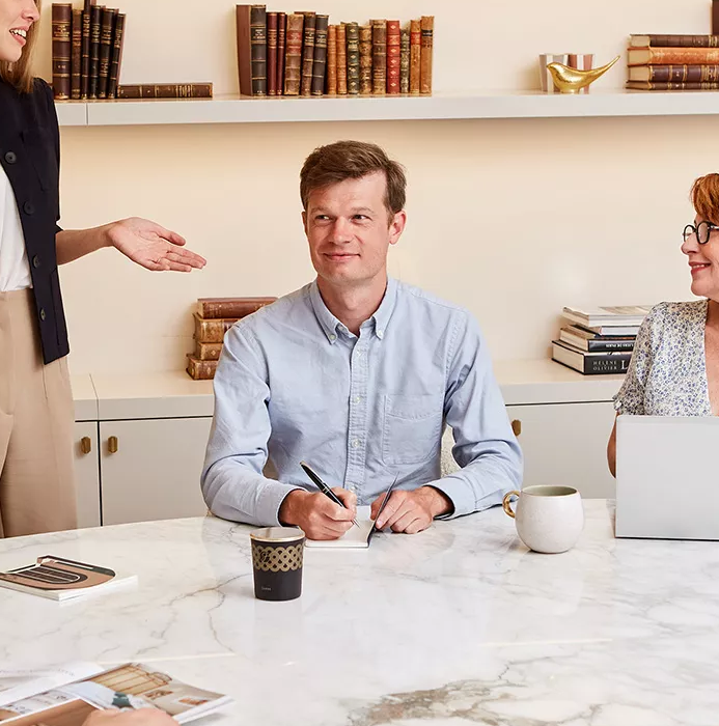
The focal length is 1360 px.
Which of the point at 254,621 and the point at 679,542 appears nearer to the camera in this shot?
the point at 254,621

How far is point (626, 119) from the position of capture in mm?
4181

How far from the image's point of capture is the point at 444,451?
97.8 inches

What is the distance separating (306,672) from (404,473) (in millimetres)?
900

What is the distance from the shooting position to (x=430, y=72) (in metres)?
3.83

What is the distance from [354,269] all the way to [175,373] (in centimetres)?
168

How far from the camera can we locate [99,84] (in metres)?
3.69

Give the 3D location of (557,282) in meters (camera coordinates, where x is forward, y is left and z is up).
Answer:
(4.22, -0.61, 0.25)

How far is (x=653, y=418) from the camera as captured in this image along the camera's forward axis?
203 centimetres

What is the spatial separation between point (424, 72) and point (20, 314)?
5.55 ft

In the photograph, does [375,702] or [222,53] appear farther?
[222,53]

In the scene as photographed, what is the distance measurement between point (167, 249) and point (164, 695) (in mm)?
1309

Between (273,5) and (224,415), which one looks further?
(273,5)

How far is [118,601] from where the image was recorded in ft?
5.97

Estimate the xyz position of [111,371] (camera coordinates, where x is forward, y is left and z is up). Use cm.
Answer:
(402, 74, -3)

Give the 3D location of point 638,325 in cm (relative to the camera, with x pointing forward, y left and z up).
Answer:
(401, -82, 11)

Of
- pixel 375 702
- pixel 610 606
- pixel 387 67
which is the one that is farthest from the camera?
pixel 387 67

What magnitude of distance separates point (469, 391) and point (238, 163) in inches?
69.3

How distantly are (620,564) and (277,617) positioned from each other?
54 centimetres

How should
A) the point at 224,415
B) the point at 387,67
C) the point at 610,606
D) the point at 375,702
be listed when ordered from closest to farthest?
the point at 375,702 < the point at 610,606 < the point at 224,415 < the point at 387,67

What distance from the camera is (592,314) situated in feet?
13.1

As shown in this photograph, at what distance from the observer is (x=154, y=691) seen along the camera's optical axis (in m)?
1.49

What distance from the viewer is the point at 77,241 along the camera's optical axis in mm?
2722
